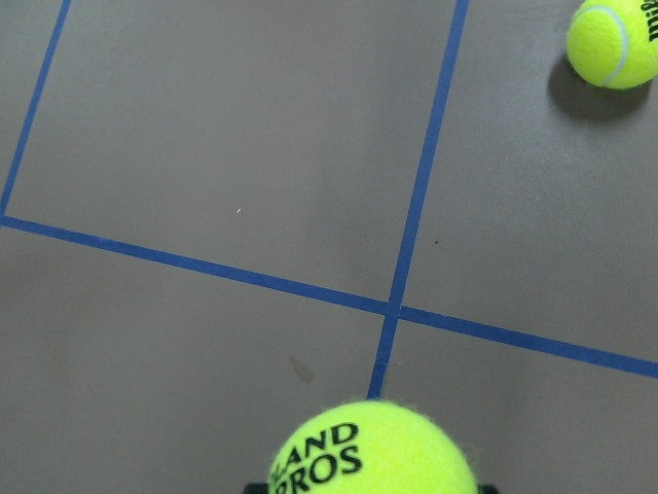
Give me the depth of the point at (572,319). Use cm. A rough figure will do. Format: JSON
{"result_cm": 33}
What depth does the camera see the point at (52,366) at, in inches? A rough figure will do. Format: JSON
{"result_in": 17}
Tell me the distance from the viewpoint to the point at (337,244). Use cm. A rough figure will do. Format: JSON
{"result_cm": 38}
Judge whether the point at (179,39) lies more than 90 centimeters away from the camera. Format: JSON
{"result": false}
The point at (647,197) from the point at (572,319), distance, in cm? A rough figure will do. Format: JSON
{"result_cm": 10}
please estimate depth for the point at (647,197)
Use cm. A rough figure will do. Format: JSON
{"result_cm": 33}
